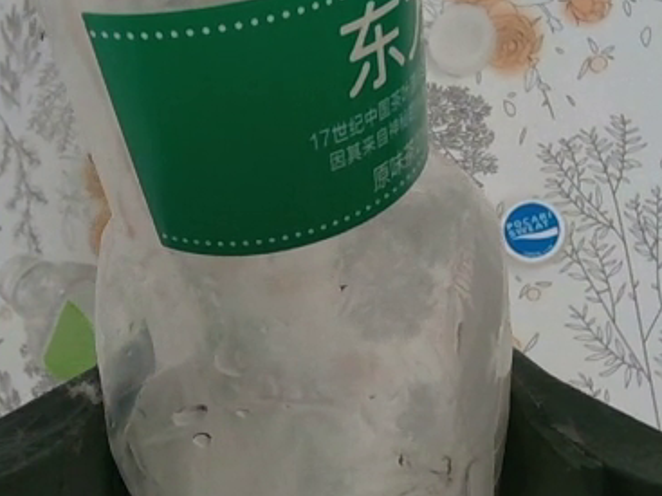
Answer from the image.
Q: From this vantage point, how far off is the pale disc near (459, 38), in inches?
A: 13.9 in
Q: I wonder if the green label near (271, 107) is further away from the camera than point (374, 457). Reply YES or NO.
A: NO
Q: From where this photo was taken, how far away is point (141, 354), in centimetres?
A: 8.5 cm
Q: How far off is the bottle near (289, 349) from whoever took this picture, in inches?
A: 3.1 in
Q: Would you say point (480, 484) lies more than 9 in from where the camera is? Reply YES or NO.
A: NO
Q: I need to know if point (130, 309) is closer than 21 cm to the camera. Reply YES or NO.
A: YES
